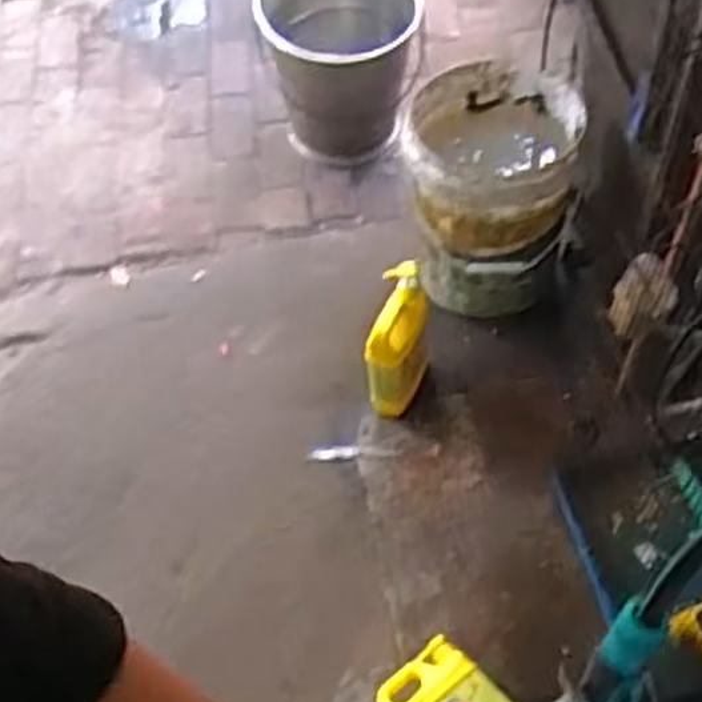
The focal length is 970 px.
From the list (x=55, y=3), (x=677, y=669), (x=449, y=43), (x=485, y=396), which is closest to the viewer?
(x=677, y=669)

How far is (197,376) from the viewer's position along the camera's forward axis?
1776 millimetres

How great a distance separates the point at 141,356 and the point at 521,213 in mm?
733

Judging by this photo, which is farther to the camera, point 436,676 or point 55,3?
point 55,3

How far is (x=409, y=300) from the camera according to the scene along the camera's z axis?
1609 millimetres

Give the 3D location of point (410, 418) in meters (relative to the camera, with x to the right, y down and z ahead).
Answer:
(0.108, 0.123, 1.727)

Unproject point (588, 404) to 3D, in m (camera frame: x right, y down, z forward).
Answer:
(0.410, 0.093, 1.658)

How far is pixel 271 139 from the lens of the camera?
2.169 m

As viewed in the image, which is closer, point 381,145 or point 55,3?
point 381,145

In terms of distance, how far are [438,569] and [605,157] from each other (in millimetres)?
845

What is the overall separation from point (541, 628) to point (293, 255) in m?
0.902

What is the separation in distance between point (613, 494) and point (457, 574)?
285mm

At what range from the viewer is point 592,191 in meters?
1.864

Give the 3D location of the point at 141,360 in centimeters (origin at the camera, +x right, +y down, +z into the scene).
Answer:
(-38.4, 2.1, 180.2)

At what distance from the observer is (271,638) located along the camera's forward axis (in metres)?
1.480

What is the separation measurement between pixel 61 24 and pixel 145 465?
136.5 cm

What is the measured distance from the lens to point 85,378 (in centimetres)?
179.2

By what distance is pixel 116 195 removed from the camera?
2.053 meters

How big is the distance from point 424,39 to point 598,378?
1049 millimetres

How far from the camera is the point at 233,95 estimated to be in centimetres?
226.5

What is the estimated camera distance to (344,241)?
1957mm

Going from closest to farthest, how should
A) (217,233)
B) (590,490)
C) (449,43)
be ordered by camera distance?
1. (590,490)
2. (217,233)
3. (449,43)

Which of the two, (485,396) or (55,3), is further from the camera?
(55,3)
